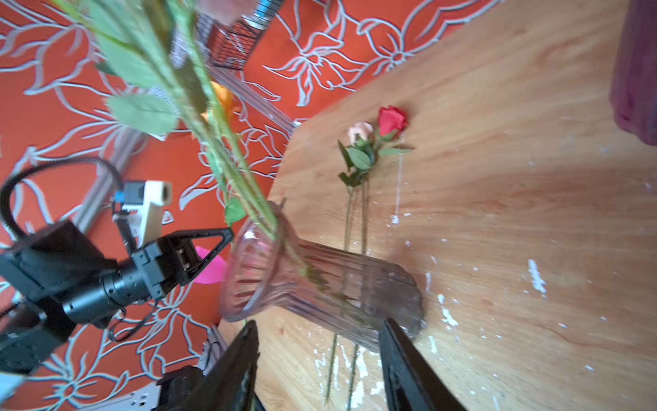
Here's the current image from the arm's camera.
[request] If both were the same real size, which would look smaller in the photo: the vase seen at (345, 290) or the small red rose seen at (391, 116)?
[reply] The small red rose
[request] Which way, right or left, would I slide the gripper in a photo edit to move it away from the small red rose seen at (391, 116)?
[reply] Left
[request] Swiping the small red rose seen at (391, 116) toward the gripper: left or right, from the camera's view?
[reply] Left
